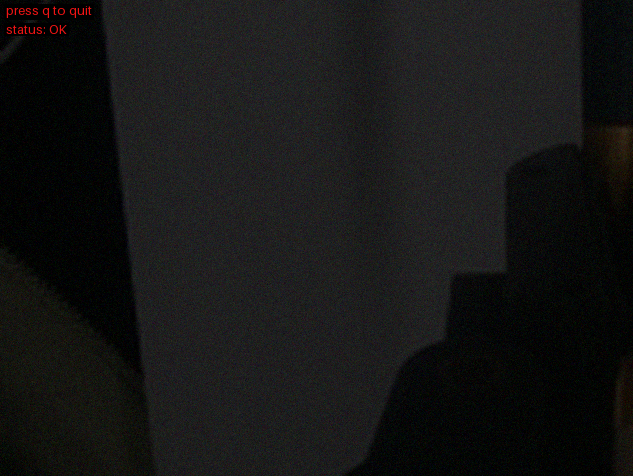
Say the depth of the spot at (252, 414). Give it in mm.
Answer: 201
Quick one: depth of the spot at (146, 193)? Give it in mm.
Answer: 196
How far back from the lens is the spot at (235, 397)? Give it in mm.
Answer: 201
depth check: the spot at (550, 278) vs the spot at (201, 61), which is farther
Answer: spot at (201, 61)
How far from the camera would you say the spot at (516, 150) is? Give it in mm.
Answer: 181
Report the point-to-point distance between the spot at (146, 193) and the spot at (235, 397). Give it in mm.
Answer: 45
